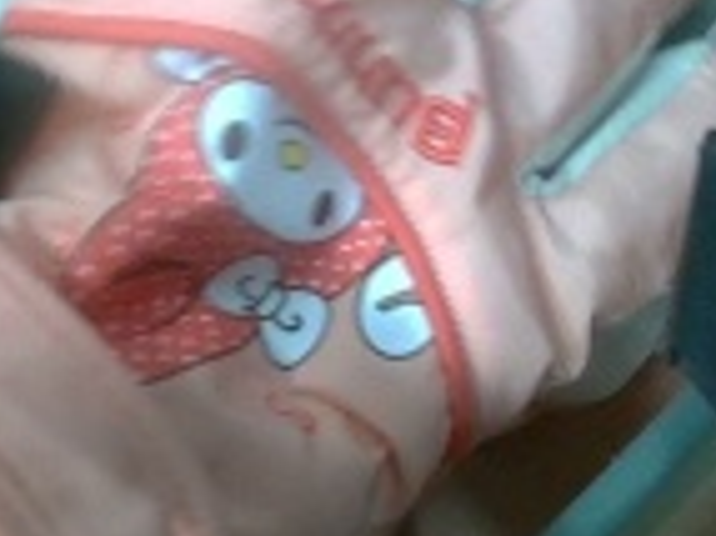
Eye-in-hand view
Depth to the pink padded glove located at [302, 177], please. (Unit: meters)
0.136 m

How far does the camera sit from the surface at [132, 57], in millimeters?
132 mm

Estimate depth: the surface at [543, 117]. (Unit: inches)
5.8 in

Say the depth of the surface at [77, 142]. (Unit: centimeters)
13.2 cm

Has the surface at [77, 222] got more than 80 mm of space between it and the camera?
yes

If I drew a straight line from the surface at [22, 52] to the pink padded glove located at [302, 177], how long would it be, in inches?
1.5 in

